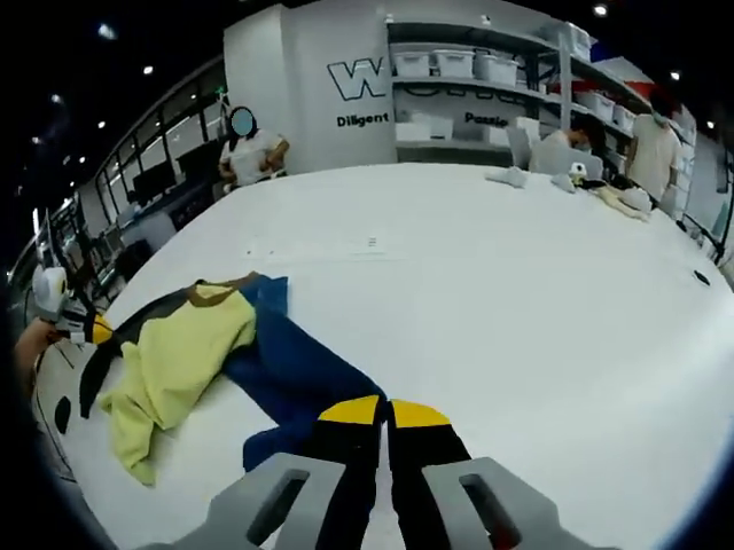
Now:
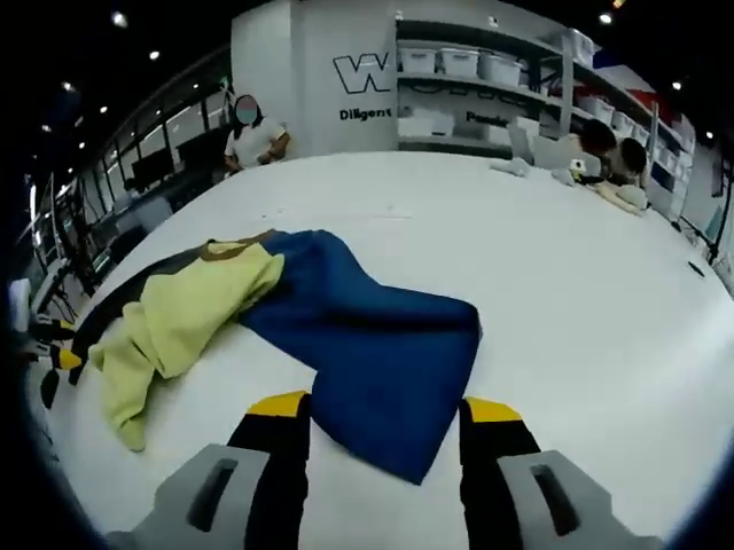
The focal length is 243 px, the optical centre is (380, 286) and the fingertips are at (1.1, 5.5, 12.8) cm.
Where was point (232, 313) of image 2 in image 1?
[219, 368]
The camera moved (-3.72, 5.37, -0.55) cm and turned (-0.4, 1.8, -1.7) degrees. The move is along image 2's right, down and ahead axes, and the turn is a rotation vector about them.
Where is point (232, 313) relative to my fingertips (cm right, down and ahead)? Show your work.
Match in image 1: (219, 368)
Lens distortion: too large to triangulate
Depth ~ 18.5 cm
Right of the camera ~ -13.1 cm
Down from the camera ~ 2.3 cm
From the fingertips = (right, down, depth) - fingertips = (-13.1, 2.3, 18.5) - (1.1, 5.5, 12.8) = (-14.2, -3.2, 5.7) cm
Between the fingers? no
